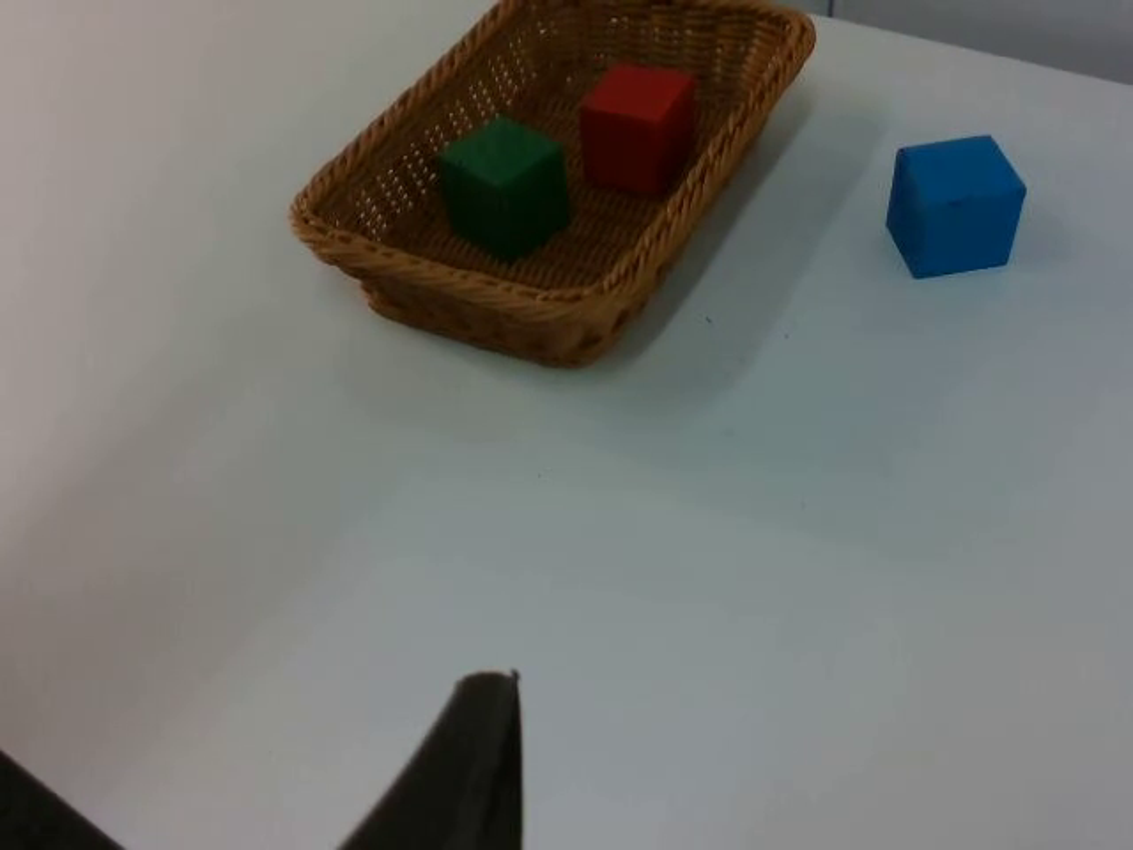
The blue cube at (958, 195) is at a depth of 53.4 centimetres.
The red cube at (639, 114) is at a depth of 58.4 centimetres.
The basket is at a depth of 48.1 centimetres.
The green cube at (505, 172) is at a depth of 55.9 centimetres.
The green cube at (505, 172) and the blue cube at (958, 195) are 22.6 centimetres apart.
